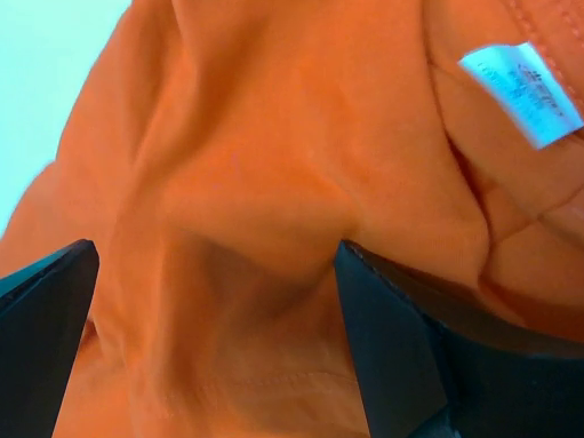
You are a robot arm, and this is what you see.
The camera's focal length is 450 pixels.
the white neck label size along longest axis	1.0 inches
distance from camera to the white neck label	4.0 inches
